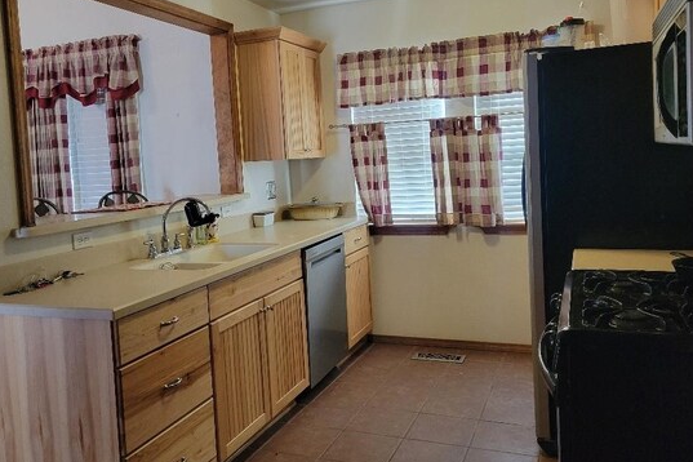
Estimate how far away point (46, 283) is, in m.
2.34
